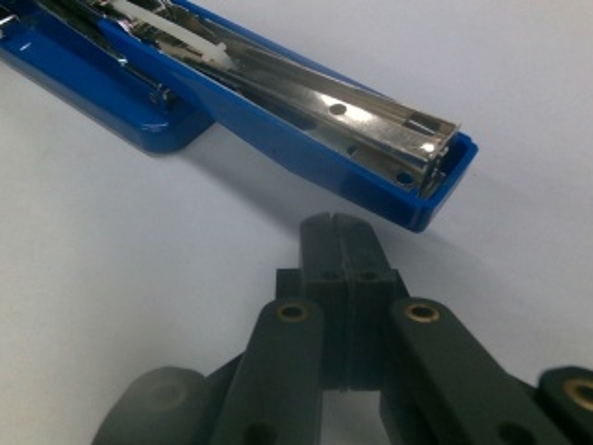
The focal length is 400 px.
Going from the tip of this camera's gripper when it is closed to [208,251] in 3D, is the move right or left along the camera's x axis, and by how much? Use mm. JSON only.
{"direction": "left", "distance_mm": 34}

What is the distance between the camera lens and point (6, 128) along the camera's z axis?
0.468 feet

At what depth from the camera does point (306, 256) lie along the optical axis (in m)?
0.082

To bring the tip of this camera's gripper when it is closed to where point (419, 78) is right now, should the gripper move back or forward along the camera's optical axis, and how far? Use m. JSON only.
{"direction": "forward", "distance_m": 0.043}

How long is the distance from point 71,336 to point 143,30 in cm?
9.1

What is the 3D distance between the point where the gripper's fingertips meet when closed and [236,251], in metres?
0.027

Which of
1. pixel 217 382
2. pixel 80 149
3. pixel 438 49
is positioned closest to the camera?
pixel 217 382

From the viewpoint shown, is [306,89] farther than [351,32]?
No

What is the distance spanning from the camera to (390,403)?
0.071 meters

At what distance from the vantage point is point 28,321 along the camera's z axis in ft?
0.351

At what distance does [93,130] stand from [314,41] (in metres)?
0.094

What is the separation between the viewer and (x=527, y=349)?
0.338 ft

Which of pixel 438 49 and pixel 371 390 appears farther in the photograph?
pixel 438 49

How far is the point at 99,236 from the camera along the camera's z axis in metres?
0.120

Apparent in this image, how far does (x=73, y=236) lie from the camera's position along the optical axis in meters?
0.120

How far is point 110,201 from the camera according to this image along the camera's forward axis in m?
0.127

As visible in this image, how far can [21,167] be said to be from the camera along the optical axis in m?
0.134

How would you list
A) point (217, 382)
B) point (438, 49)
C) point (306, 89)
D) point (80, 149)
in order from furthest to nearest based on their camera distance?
point (438, 49), point (80, 149), point (306, 89), point (217, 382)

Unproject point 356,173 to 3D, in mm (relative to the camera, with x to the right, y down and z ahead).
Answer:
(14, -11, 91)

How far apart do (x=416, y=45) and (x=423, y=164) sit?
104 mm

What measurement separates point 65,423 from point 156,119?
0.089 meters

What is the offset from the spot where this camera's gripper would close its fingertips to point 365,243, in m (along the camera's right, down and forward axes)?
(0.006, -0.002, -0.027)

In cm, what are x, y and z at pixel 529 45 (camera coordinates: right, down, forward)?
(9.7, -7.4, 16.7)

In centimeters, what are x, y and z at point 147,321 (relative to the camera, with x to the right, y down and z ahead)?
(-4.0, 2.6, 10.7)

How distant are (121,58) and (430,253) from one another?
0.115m

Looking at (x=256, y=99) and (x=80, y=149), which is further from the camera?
(x=80, y=149)

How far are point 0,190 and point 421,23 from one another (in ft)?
0.571
